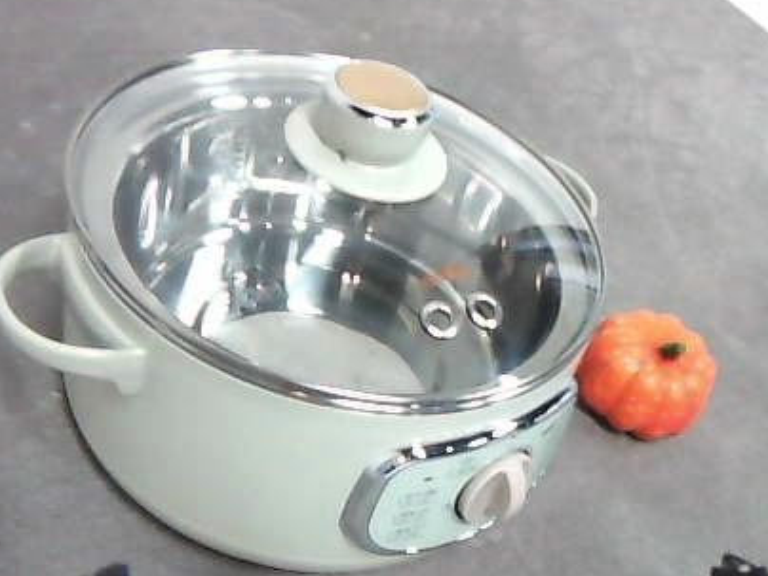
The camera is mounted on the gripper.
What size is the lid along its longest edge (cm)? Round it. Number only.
24
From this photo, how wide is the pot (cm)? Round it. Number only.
24
